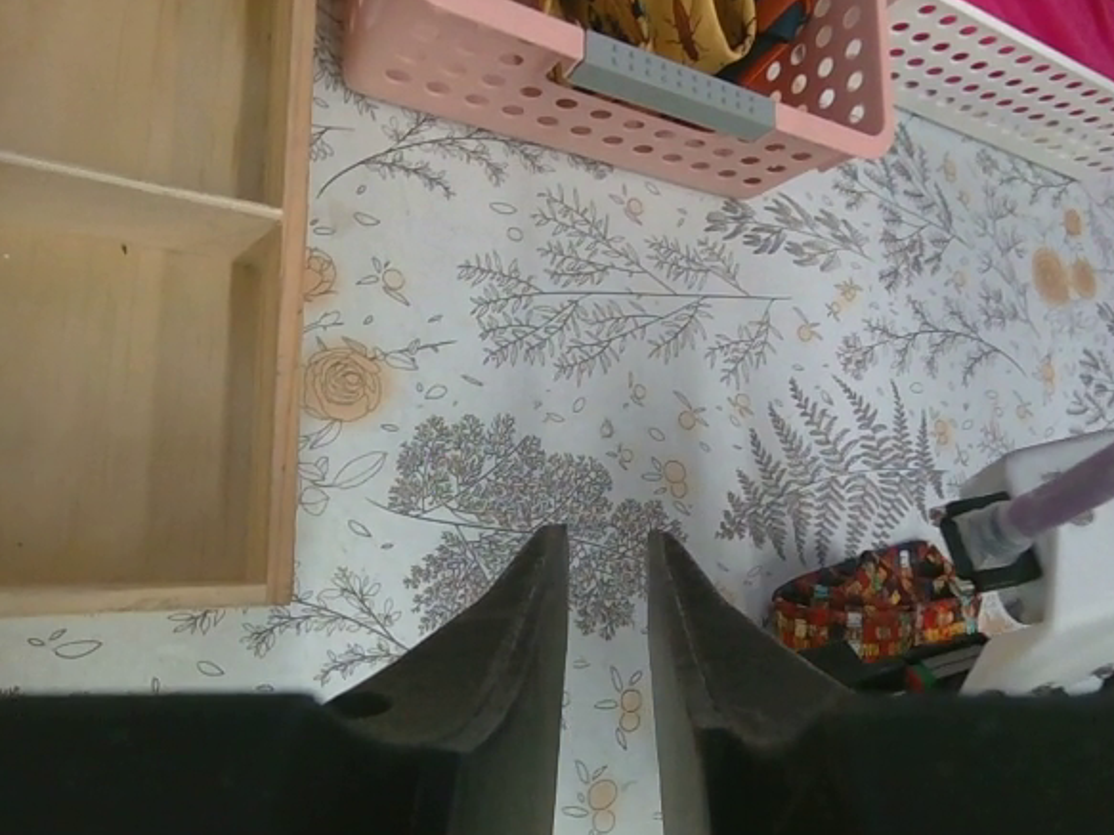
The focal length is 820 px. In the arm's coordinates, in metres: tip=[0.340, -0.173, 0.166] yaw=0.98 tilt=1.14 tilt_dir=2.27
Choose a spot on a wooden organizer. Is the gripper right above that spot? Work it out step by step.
Wooden organizer: pixel (60, 119)
Spot straight below the gripper: (374, 570)
Error right in the picture ≈ -0.107 m
Error up in the picture ≈ 0.132 m
Picture right, in the arm's axes = (cos(yaw), sin(yaw)) = (cos(0.98), sin(0.98)) = (0.557, 0.830)
Picture up, in the arm's axes = (-sin(yaw), cos(yaw)) = (-0.830, 0.557)
Move = error right · picture right + error up · picture up = -0.107 · (0.557, 0.830) + 0.132 · (-0.830, 0.557) = (-0.169, -0.015) m
New position = tip + move = (0.340, -0.173) + (-0.169, -0.015) = (0.171, -0.188) m
Length of the move = √((-0.169)² + (-0.015)²) = 0.170 m
Lined up (within 0.02 m)? 0.170 ≥ 0.02, so no
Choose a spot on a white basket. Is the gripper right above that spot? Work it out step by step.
White basket: pixel (975, 75)
Spot straight below the gripper: (374, 570)
Error right in the picture ≈ 0.279 m
Error up in the picture ≈ 0.262 m
Picture right, in the arm's axes = (cos(yaw), sin(yaw)) = (cos(0.98), sin(0.98)) = (0.557, 0.830)
Picture up, in the arm's axes = (-sin(yaw), cos(yaw)) = (-0.830, 0.557)
Move = error right · picture right + error up · picture up = 0.279 · (0.557, 0.830) + 0.262 · (-0.830, 0.557) = (-0.062, 0.378) m
New position = tip + move = (0.340, -0.173) + (-0.062, 0.378) = (0.278, 0.205) m
Length of the move = √((-0.062)² + 0.378²) = 0.383 m
Lined up (within 0.02 m)? 0.383 ≥ 0.02, so no
